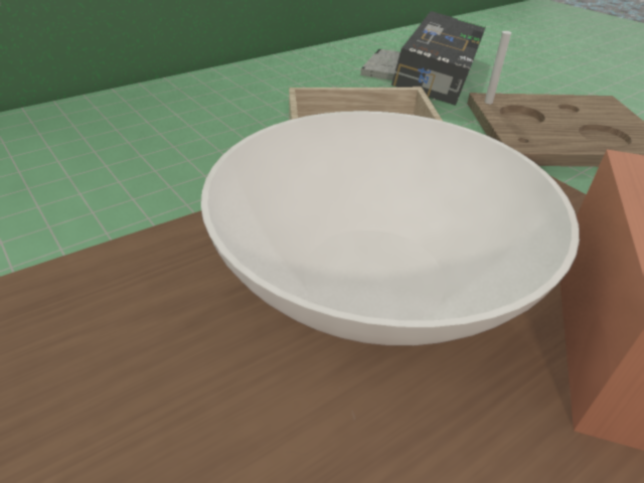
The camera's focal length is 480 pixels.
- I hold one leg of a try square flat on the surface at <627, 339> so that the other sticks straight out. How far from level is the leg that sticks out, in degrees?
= 0
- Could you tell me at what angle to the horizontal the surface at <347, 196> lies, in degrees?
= 42
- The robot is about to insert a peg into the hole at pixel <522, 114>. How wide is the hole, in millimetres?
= 43
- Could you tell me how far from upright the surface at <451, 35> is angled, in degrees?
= 82
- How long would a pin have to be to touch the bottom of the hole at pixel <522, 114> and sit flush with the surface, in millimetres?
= 8
